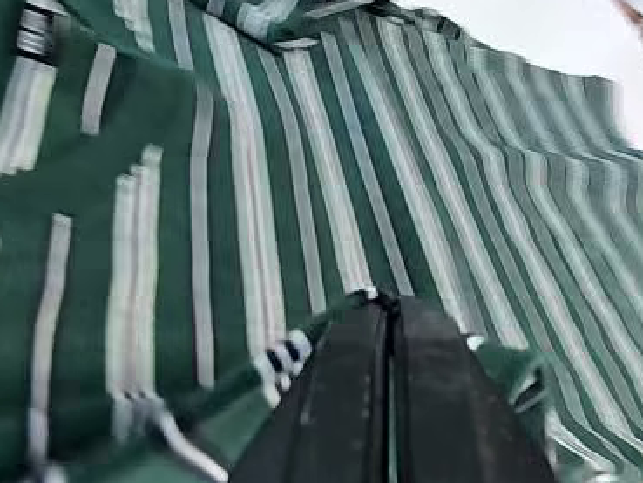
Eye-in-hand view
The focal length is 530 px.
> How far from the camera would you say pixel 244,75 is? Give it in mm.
242 millimetres.
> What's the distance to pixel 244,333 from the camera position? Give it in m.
0.167 metres.
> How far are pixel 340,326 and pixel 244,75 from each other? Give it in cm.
18.3 centimetres.
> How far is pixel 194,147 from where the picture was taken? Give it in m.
0.200 metres.
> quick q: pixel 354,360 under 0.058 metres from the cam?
No.
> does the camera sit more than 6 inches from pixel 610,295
Yes.
